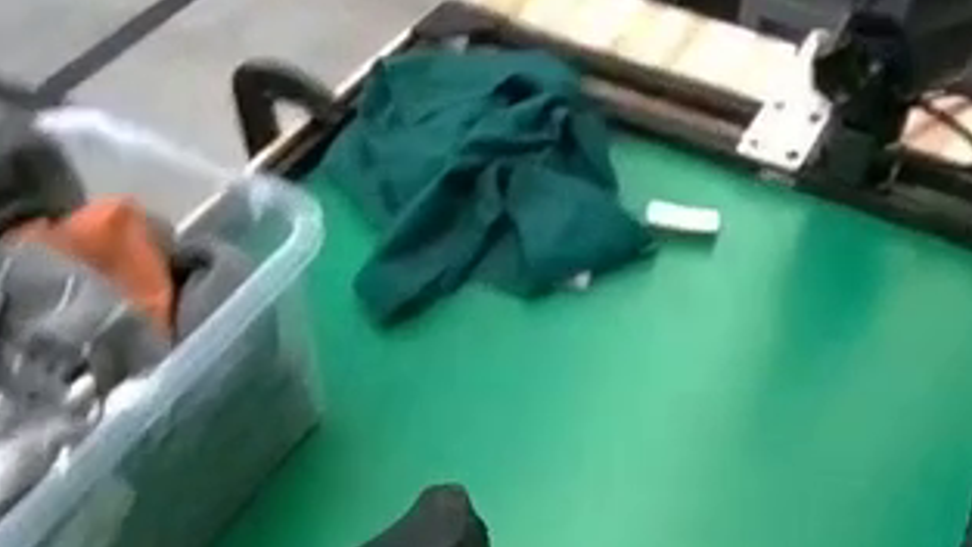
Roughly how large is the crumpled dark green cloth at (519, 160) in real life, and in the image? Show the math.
Physical size: about 18.8 cm
Opposite edges: (358, 210), (607, 133)
Size in pixels = sqrt((607 - 358)^2 + (210 - 133)^2) = 261 px
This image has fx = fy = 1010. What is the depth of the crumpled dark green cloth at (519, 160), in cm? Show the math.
Distance from the camera = focal length * physical size / size in pixels = 1010 * 18.8 / 261 = 72.8 cm
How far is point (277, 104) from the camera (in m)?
0.771
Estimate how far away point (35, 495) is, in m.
0.384
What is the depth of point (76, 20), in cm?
231.5
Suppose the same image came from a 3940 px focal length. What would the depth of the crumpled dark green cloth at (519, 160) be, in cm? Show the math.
Distance from the camera = focal length * physical size / size in pixels = 3940 * 18.8 / 261 = 283.8 cm
